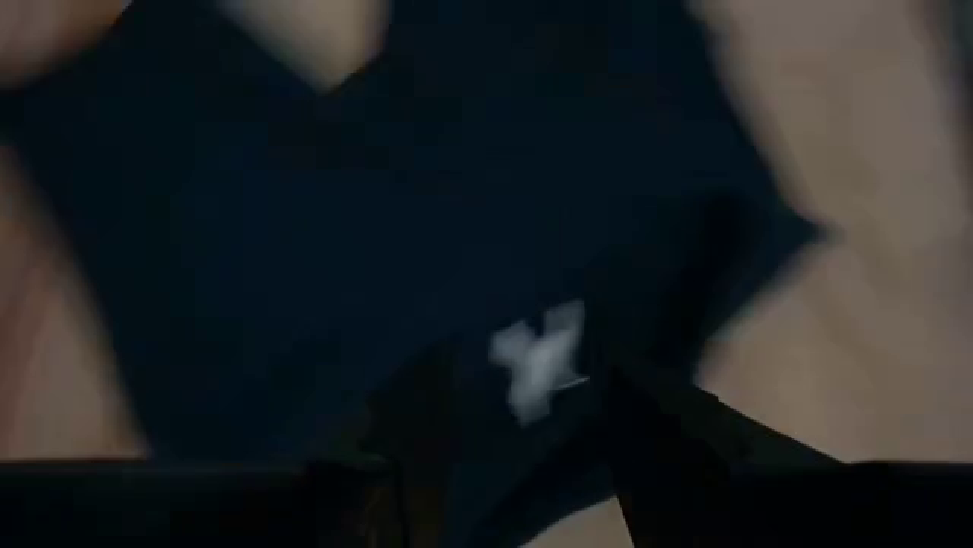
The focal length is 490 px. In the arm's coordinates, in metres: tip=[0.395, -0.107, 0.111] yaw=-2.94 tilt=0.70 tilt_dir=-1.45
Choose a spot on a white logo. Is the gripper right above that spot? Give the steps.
White logo: at (535, 363)
Where the gripper would land: (499, 410)
Error right in the image: about 0.016 m
Error up in the image: about 0.019 m
Image right, in the arm's axes = (cos(yaw), sin(yaw)) = (cos(-2.94), sin(-2.94)) = (-0.980, -0.200)
Image up, in the arm's axes = (-sin(yaw), cos(yaw)) = (0.200, -0.980)
Move = error right * image right + error up * image up = 0.016 * (-0.980, -0.200) + 0.019 * (0.200, -0.980) = (-0.012, -0.022) m
Goal = tip + move = (0.395, -0.107) + (-0.012, -0.022) = (0.383, -0.129) m
Length of the move = sqrt((-0.012)^2 + (-0.022)^2) = 0.025 m
Lined up (within 0.02 m)? 0.025 >= 0.02, so no
